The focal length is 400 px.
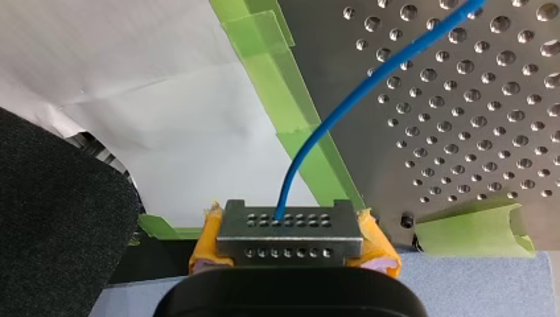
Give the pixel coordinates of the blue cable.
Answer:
(357, 94)

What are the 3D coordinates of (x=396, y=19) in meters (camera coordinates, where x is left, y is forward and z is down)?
(-0.062, 0.216, -0.082)

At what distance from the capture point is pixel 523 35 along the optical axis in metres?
0.201

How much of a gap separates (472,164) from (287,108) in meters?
0.134

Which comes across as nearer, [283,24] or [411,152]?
[283,24]

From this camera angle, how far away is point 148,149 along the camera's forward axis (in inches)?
16.65

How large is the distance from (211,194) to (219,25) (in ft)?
0.682

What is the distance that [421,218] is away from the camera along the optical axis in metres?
0.332

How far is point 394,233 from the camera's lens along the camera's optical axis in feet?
1.184

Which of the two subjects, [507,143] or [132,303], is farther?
[132,303]

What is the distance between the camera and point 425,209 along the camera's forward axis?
322mm

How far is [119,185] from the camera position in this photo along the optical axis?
0.493 metres

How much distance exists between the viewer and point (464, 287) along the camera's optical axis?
0.376m

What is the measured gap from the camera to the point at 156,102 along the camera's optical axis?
1.151ft

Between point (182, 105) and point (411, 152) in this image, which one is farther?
point (182, 105)

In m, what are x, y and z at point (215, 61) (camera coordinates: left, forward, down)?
(0.047, 0.284, -0.077)

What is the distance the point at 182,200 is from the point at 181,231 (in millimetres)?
79

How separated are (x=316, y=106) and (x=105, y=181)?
32.0 cm
